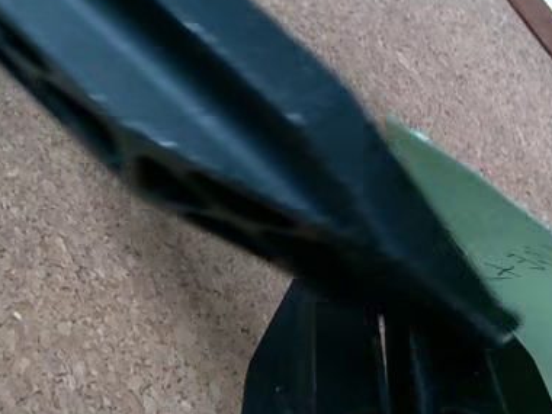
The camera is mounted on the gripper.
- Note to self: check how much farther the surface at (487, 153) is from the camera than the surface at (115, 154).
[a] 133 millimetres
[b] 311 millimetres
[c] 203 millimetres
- a
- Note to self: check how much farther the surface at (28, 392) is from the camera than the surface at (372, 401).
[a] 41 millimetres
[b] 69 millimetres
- b
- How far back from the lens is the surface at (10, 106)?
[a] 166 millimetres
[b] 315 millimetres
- a
